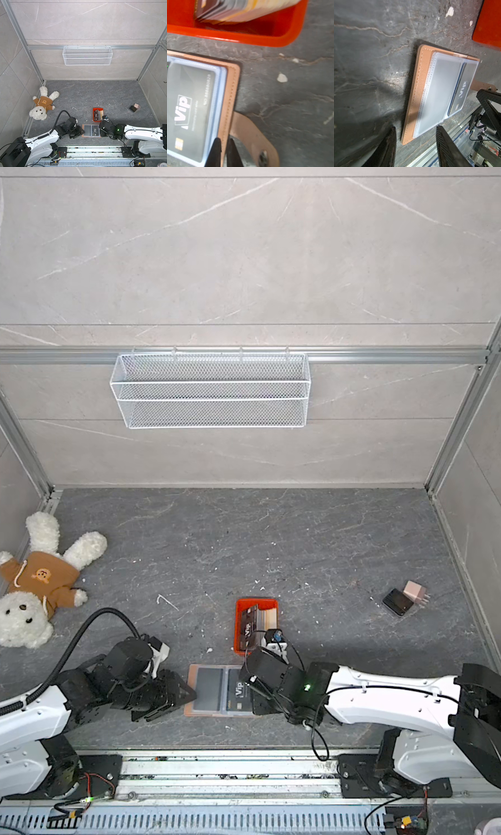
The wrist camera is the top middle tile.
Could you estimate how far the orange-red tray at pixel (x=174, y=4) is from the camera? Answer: Relative to the camera, the orange-red tray at pixel (x=174, y=4) sits at a depth of 79 mm.
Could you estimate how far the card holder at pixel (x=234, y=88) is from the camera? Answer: Relative to the camera, the card holder at pixel (x=234, y=88) sits at a depth of 110 mm.
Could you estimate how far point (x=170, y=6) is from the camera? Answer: Relative to the camera, point (x=170, y=6) sits at a depth of 76 mm.
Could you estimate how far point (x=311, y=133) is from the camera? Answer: Relative to the camera, point (x=311, y=133) sits at a depth of 115 mm.
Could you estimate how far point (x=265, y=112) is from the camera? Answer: Relative to the camera, point (x=265, y=112) sits at a depth of 114 mm.
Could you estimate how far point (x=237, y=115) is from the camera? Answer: Relative to the camera, point (x=237, y=115) sits at a depth of 114 mm.
